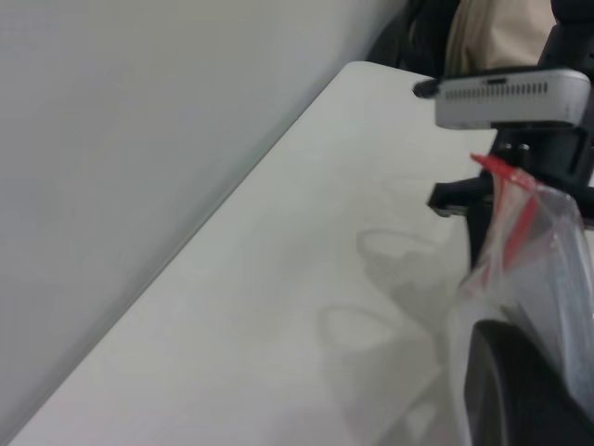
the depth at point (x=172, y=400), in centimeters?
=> The camera is separated from point (x=172, y=400) by 35.0 cm.
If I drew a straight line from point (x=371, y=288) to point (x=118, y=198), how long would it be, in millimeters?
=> The 3D distance between point (x=371, y=288) and point (x=118, y=198) comes to 204 mm.
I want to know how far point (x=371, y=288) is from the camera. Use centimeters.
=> In camera coordinates, point (x=371, y=288) has a depth of 45.1 cm.
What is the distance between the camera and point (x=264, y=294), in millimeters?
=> Point (x=264, y=294) has a depth from the camera of 429 mm.
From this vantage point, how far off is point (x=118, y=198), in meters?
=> Along the camera's viewing axis, point (x=118, y=198) is 0.414 m out.
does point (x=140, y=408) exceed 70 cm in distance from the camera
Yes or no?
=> no
